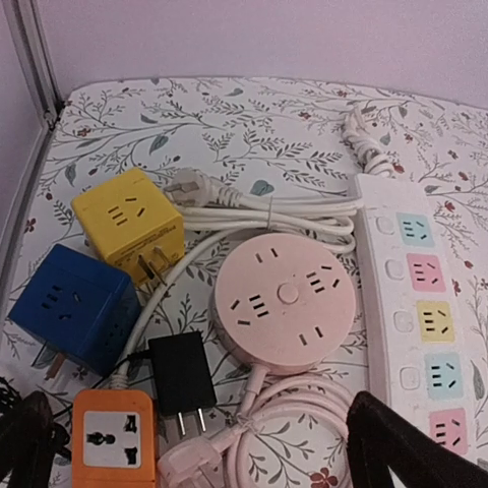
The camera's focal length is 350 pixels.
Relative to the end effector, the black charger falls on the left.
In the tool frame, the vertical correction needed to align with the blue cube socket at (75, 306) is 0.028 metres down.
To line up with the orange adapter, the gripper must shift left.
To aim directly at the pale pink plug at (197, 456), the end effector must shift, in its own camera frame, down.
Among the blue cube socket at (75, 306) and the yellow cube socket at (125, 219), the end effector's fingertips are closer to the blue cube socket.
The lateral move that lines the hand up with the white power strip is 0.166 metres to the right.
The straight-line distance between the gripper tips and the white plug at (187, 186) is 0.198 metres.
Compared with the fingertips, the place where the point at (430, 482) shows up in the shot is lower.
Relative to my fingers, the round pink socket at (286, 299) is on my right.
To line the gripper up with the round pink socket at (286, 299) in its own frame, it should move 0.057 metres to the right and 0.044 metres down.
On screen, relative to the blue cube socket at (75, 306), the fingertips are lower.
